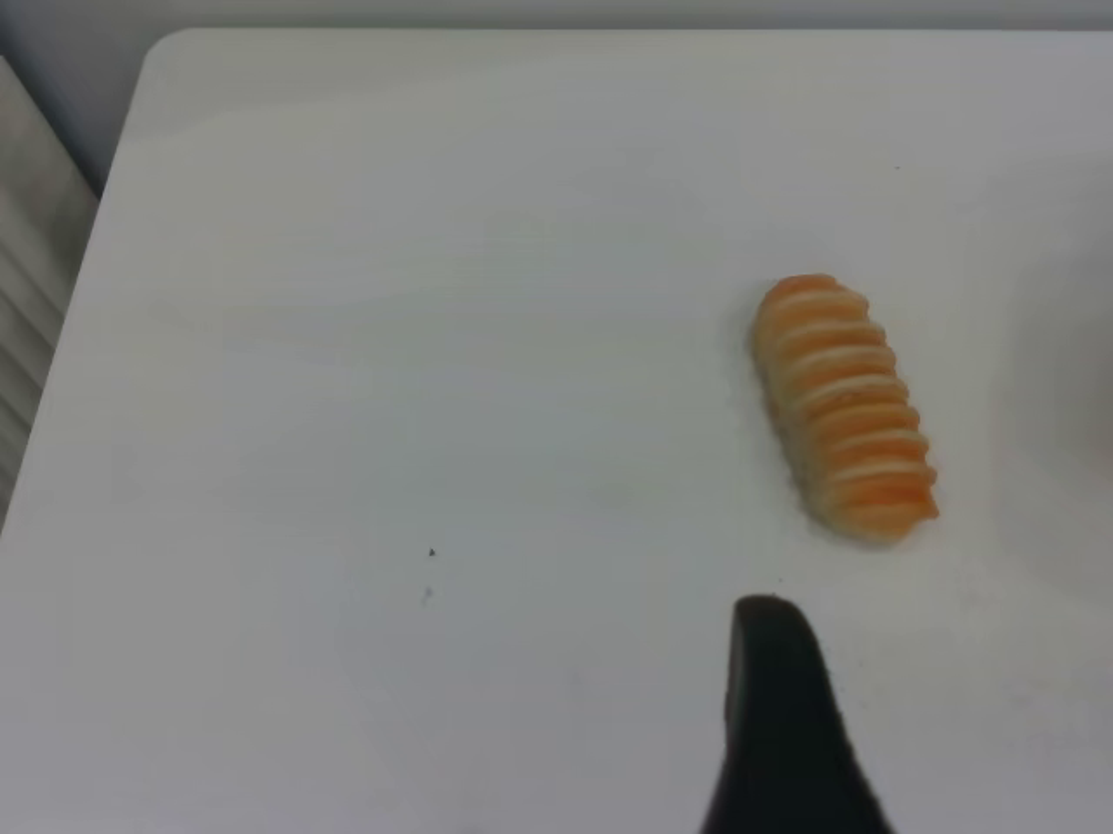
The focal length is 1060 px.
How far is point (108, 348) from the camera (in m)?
0.572
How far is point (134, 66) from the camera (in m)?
0.717
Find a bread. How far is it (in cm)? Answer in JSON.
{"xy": [844, 417], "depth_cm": 50.3}
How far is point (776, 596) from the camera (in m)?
0.501
